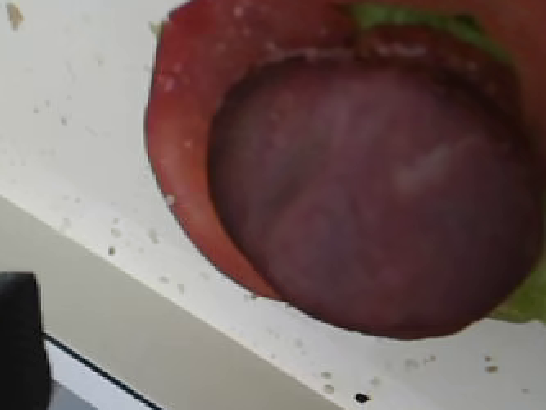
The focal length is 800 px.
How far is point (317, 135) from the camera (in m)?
0.138
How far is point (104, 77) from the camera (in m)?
0.199
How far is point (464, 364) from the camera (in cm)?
19.0
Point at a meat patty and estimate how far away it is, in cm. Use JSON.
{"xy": [377, 192], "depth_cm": 13.5}
